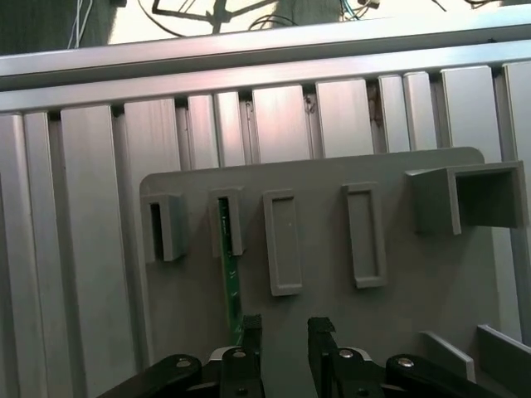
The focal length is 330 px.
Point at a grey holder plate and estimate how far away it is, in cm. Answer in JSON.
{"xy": [390, 283], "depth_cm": 19.3}
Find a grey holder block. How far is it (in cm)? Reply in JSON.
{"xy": [484, 195], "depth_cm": 17.8}
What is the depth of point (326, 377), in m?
0.112
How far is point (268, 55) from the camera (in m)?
0.203
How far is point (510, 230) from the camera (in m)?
0.201
